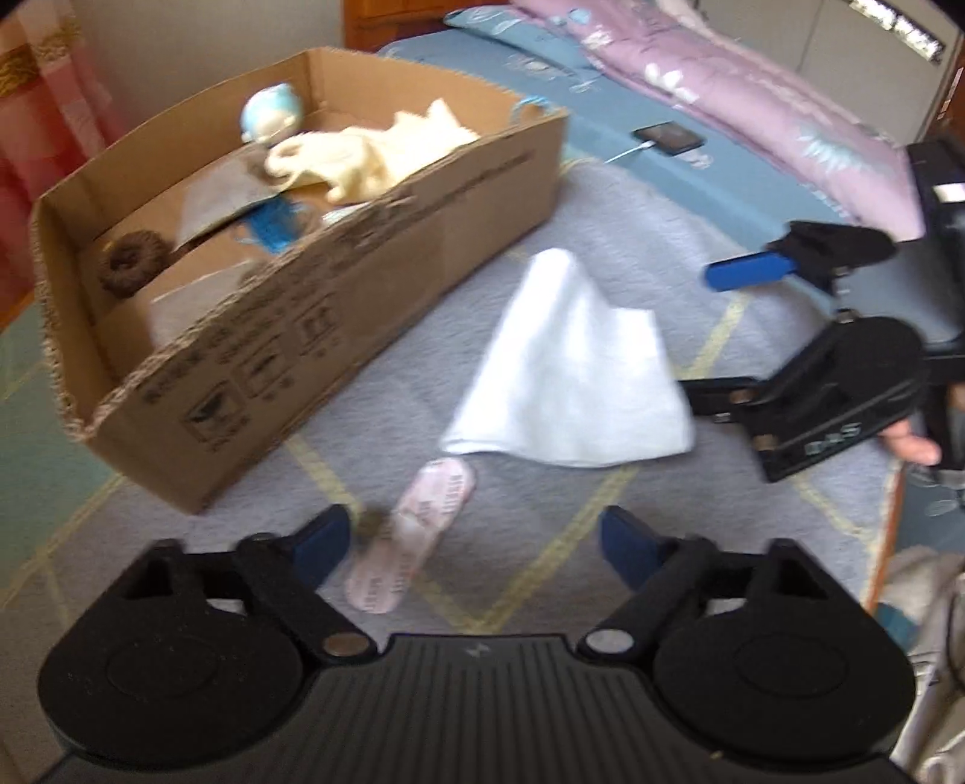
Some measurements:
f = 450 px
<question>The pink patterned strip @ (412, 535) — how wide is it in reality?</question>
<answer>roughly 21 mm</answer>
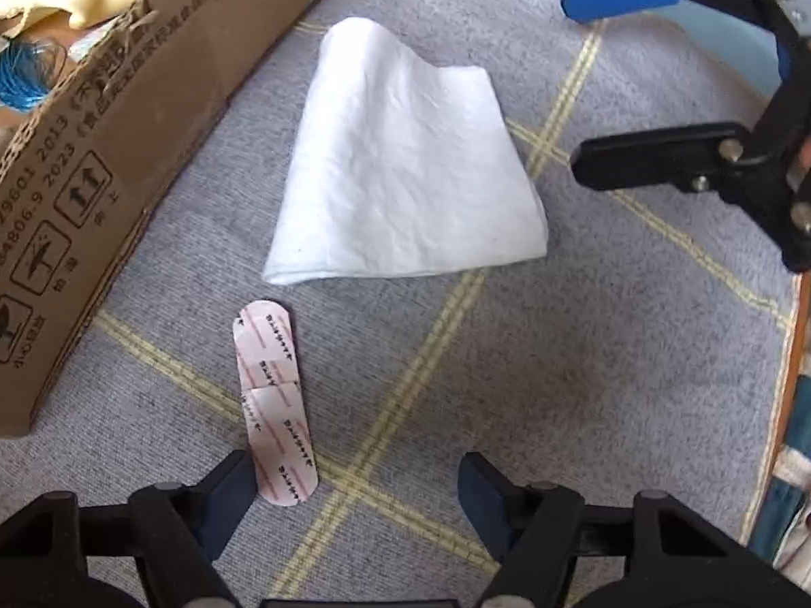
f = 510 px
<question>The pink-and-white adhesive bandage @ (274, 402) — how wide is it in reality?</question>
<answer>roughly 21 mm</answer>
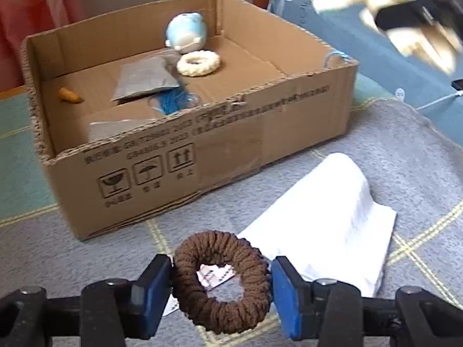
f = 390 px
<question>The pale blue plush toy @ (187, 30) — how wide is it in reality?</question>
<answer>roughly 51 mm</answer>
